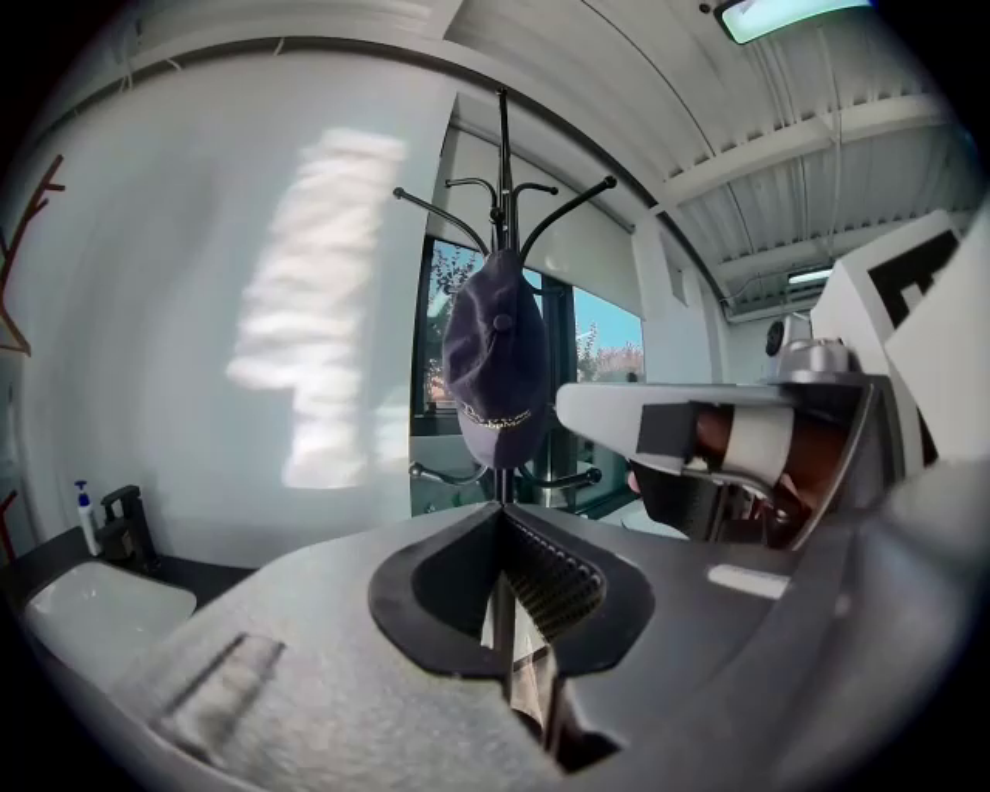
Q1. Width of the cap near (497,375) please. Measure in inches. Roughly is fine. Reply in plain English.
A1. A gripper closing on the cap near (497,375) needs an opening of about 4 inches.

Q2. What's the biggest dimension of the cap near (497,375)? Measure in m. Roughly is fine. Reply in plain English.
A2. End to end, the cap near (497,375) spans about 0.27 metres.

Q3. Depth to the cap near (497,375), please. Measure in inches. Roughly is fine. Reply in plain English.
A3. The cap near (497,375) lies at roughly 8 inches from the camera.

